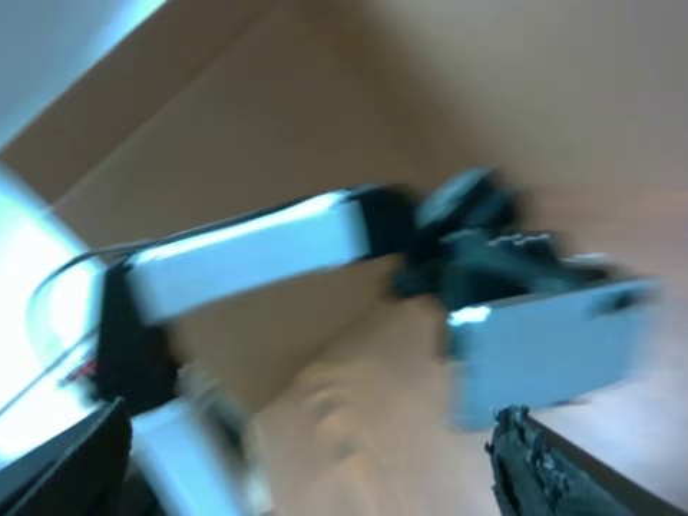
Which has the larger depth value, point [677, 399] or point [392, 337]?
point [392, 337]
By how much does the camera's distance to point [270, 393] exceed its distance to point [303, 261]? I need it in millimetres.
641
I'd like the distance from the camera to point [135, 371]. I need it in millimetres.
349
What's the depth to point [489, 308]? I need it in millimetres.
236
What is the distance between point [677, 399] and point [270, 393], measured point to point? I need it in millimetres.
750
